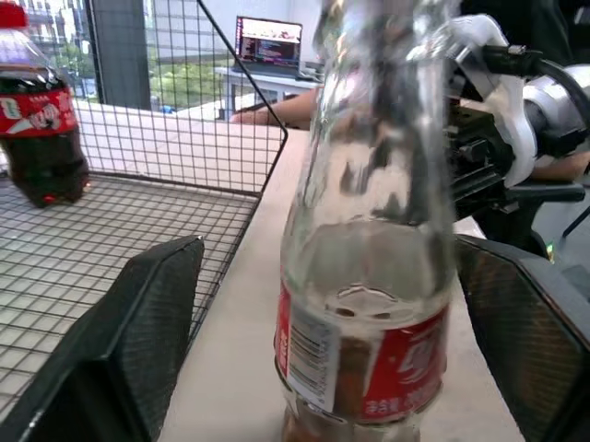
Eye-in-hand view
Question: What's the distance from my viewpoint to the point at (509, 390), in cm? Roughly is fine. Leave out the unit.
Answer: 7

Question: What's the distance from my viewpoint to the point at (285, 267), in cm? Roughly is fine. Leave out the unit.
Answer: 10

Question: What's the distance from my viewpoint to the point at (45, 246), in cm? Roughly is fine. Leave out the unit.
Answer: 26

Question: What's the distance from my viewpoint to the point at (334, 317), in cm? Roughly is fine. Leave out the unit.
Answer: 10

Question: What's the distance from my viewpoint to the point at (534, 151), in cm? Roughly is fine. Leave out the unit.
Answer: 23

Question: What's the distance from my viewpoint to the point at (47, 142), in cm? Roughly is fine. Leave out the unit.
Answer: 29

